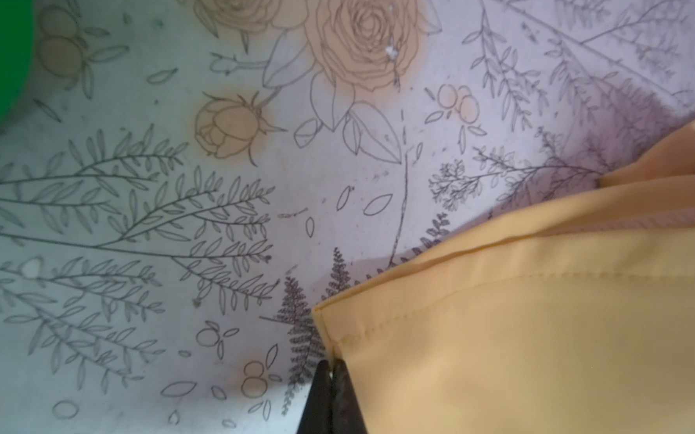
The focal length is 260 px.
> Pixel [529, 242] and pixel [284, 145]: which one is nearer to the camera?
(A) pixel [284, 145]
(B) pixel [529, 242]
A
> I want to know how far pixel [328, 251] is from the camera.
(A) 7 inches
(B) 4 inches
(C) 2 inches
B
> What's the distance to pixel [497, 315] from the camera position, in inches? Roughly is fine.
4 inches
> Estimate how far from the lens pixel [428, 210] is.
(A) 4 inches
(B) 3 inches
A
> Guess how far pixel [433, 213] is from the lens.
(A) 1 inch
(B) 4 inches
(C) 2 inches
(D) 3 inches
B
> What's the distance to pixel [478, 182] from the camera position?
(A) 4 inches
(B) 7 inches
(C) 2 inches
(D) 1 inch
A
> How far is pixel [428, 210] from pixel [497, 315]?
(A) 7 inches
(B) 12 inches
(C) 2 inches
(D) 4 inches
C
